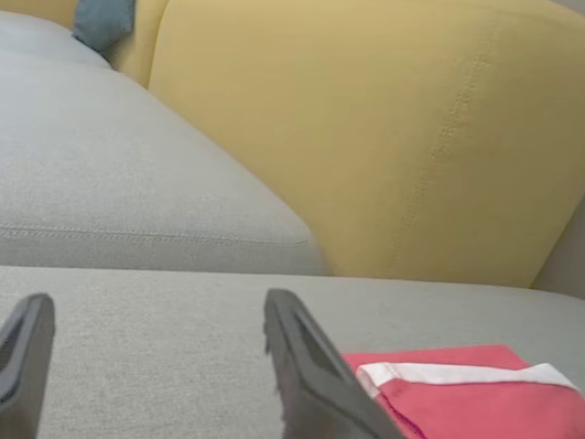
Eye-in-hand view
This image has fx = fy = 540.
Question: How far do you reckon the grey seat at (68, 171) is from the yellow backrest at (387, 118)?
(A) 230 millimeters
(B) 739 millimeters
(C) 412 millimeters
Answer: C

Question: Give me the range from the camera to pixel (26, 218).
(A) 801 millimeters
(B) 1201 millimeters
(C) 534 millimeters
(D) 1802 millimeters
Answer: C

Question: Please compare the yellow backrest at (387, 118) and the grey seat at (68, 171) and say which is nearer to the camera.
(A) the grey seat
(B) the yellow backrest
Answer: A

